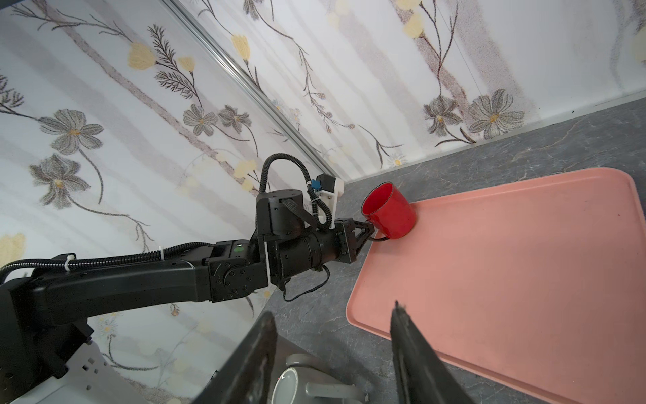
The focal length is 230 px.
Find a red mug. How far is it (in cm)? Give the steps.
Location: (387, 209)
Endpoints: (370, 192), (409, 231)
Apparent span = √((409 − 370)² + (231 − 192)²) = 55 px
True span ≈ 11.6 cm
Depth = focal length × true span ÷ apparent span = 230 × 11.6 ÷ 55 = 48.5 cm
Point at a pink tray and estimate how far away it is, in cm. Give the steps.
Location: (514, 274)
Endpoints: (496, 186), (496, 380)
Apparent span = 380 − 186 = 194 px
True span ≈ 26.6 cm
Depth = focal length × true span ÷ apparent span = 230 × 26.6 ÷ 194 = 31.5 cm
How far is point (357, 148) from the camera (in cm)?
80.0
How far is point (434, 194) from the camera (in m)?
0.508
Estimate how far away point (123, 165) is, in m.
0.628
